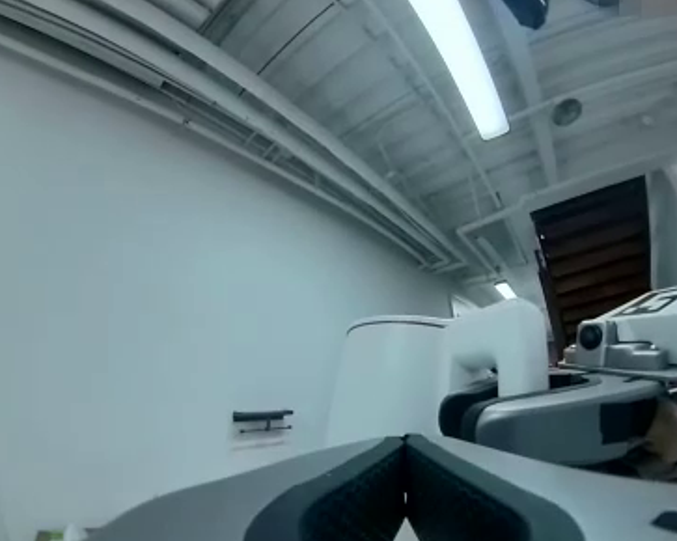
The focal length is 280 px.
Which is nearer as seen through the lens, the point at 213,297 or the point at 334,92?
the point at 213,297

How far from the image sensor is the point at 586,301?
8.293 feet

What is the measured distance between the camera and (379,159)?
2126 mm

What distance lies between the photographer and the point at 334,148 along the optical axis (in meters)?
1.625

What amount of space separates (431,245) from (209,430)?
7.547ft

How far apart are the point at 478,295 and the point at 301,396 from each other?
12.849ft

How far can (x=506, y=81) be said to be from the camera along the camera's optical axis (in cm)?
140.3

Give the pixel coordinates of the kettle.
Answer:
(407, 368)

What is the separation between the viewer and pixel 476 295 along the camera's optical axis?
14.097 feet

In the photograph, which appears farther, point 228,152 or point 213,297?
point 228,152

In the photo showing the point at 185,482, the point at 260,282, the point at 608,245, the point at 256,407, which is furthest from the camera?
the point at 608,245

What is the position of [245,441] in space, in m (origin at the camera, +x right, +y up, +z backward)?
(-0.456, -0.750, -1.149)

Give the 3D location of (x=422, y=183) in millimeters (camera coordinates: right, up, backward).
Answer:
(689, 758, -2312)

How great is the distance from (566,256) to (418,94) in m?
2.390

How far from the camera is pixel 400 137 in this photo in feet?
6.333

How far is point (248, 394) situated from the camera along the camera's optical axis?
1.258 meters

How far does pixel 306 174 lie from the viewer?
1972mm

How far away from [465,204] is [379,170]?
3.044 feet
